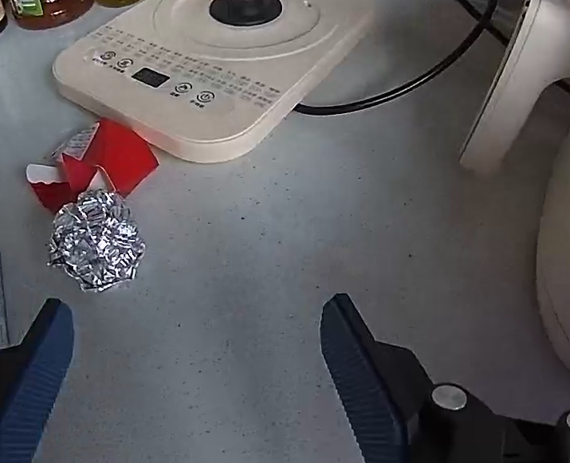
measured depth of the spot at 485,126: 242 mm
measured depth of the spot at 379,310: 241 mm
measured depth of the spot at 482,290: 249 mm
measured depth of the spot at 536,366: 223 mm
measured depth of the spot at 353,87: 341 mm
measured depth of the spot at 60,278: 240 mm
